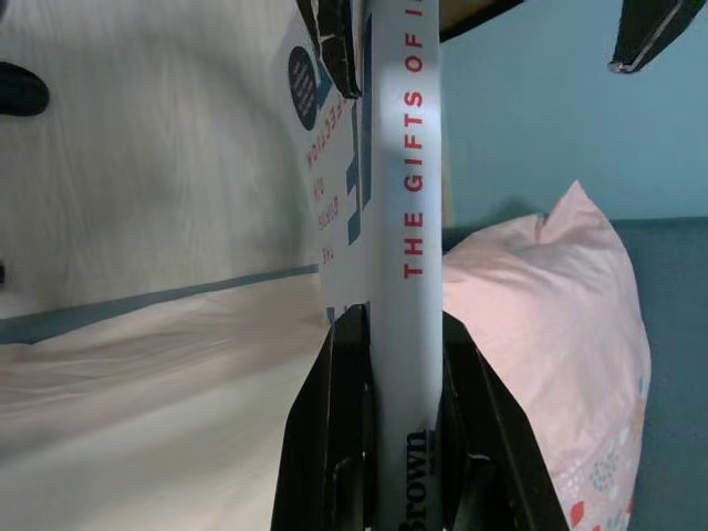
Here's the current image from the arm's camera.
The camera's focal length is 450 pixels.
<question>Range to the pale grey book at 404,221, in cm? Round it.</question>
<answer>8 cm</answer>
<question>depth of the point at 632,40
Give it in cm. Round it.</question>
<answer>9 cm</answer>
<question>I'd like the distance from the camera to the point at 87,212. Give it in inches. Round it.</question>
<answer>27 in</answer>
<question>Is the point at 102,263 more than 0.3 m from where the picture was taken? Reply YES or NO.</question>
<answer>YES</answer>
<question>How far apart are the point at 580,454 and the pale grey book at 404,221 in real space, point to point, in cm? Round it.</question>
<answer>54 cm</answer>
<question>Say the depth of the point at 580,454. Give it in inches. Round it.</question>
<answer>20 in</answer>
